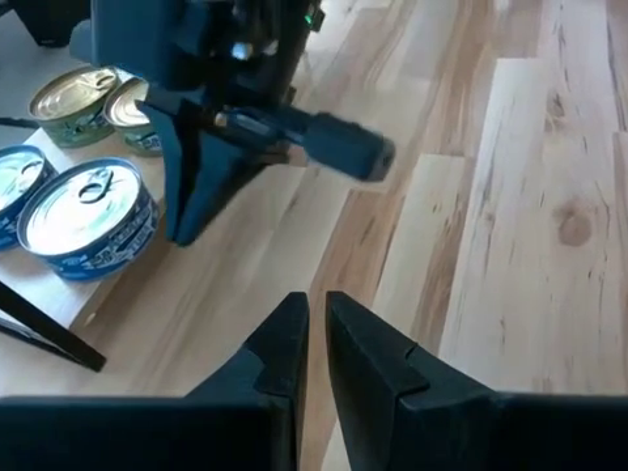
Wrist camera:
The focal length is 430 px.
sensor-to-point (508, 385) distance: 23.0 centimeters
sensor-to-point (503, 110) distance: 36.8 centimeters
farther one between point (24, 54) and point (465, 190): Point (24, 54)
